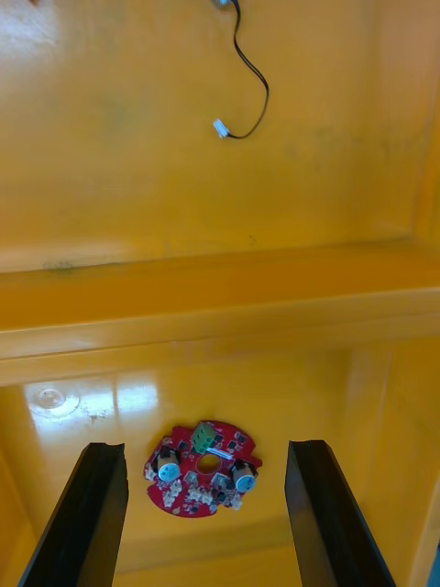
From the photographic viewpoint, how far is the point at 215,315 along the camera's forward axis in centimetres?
16.9

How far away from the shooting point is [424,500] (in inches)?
10.15

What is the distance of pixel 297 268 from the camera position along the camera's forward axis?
207 mm

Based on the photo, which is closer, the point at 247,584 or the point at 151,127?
the point at 151,127

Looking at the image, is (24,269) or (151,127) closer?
(151,127)

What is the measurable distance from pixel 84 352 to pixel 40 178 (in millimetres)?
101

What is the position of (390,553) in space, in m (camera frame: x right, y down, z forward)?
(0.156, 0.234, 0.309)

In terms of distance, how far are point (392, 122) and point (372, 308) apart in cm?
11.3

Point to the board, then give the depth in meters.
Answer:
[204,470], 0.288 meters

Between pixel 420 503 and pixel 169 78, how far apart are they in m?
0.331

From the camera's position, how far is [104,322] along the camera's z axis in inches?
6.45

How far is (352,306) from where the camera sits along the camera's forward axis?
0.177 meters

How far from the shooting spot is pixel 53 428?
26.5cm

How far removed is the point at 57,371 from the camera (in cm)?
17.1

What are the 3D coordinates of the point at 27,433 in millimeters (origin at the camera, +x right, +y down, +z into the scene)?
(-136, 110, 264)

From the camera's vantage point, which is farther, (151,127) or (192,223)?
(192,223)

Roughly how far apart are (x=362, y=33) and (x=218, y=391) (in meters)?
0.239

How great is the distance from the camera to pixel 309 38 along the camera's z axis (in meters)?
0.186
